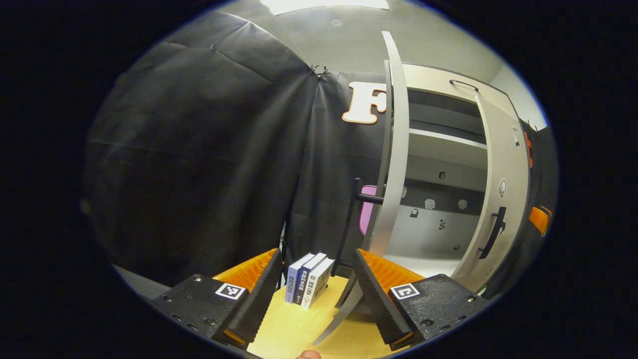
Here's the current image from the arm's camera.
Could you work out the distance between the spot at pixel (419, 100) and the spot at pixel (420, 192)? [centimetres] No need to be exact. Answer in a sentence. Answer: The spot at pixel (420, 192) lies at a distance from the spot at pixel (419, 100) of about 38 centimetres.
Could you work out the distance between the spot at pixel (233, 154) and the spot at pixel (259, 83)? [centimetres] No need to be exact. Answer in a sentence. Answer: The spot at pixel (259, 83) lies at a distance from the spot at pixel (233, 154) of about 32 centimetres.
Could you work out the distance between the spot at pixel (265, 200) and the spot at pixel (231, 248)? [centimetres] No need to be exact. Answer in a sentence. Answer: The spot at pixel (231, 248) lies at a distance from the spot at pixel (265, 200) of about 24 centimetres.
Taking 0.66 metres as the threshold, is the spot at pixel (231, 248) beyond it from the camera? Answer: No
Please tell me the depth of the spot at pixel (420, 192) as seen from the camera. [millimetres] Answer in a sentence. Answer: Looking through the camera, the spot at pixel (420, 192) is about 521 millimetres away.
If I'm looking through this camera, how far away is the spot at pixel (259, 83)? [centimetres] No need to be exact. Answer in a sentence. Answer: The distance between the lens and the spot at pixel (259, 83) is 45 centimetres.
